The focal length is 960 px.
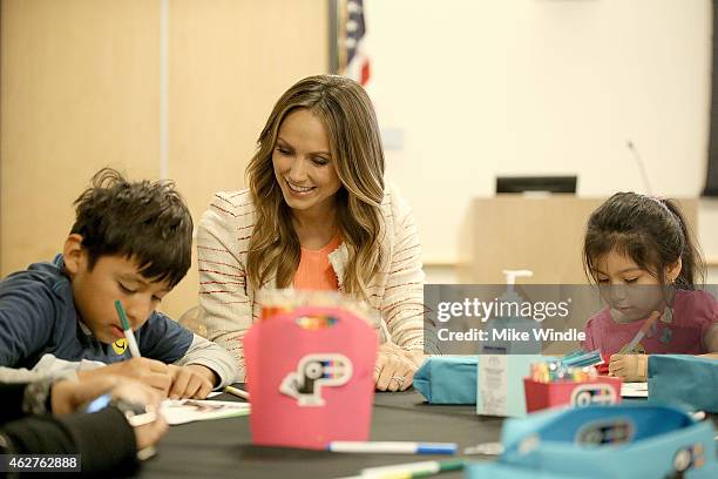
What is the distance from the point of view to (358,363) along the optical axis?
3.20ft

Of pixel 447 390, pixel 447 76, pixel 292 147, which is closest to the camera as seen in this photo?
pixel 447 390

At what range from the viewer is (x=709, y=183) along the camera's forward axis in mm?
4531

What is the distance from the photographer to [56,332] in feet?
4.74

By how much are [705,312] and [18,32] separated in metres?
3.97

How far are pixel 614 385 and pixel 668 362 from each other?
0.22 metres

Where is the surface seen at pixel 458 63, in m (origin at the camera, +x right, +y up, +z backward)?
(0.48, 0.84, -4.61)

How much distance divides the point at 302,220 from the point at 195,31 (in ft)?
9.22

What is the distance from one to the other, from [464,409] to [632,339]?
17.1 inches

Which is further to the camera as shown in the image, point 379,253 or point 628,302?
point 379,253

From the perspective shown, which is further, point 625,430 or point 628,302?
point 628,302

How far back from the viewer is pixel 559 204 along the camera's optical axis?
3.89 meters

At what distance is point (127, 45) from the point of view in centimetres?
465

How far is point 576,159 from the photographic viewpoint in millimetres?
4621

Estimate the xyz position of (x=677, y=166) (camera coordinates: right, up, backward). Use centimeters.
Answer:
(152, 35, -458)

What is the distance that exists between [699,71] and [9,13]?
132 inches

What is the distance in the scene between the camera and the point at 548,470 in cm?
66

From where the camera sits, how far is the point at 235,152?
467cm

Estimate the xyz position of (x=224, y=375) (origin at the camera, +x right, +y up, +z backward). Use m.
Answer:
(-0.21, -0.21, -1.49)

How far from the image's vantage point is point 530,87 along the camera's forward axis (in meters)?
4.62

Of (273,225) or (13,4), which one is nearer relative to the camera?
(273,225)

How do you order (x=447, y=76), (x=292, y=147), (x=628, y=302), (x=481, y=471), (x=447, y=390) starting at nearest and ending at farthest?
(x=481, y=471) → (x=447, y=390) → (x=628, y=302) → (x=292, y=147) → (x=447, y=76)

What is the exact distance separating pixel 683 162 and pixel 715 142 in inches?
6.6
